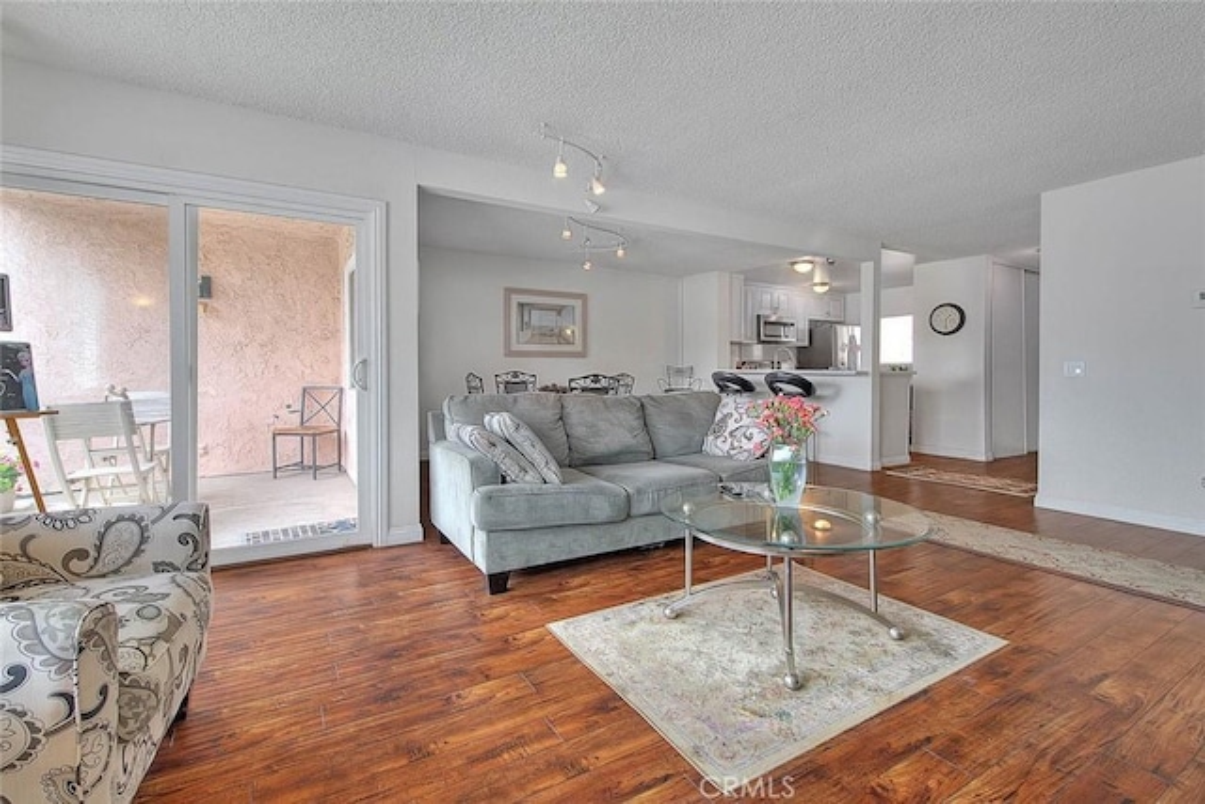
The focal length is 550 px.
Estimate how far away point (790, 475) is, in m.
2.312
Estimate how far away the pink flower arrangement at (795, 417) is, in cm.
231.2
